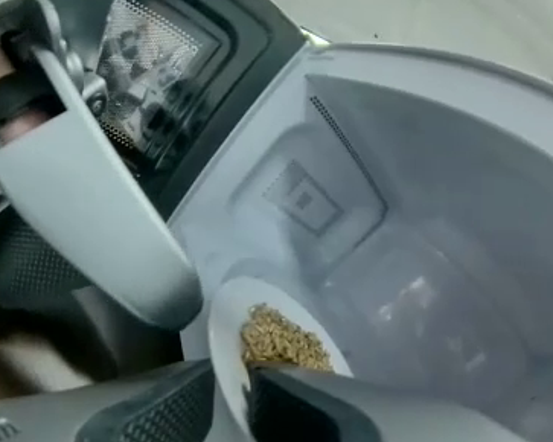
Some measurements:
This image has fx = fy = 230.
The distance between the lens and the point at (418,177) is 0.202 meters.
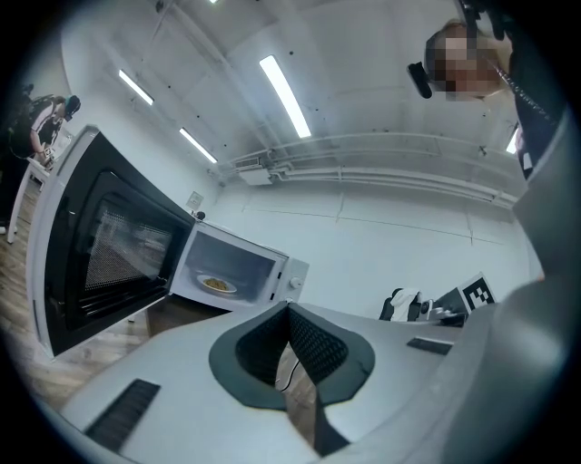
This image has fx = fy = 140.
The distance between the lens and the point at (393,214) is 2.061 meters.
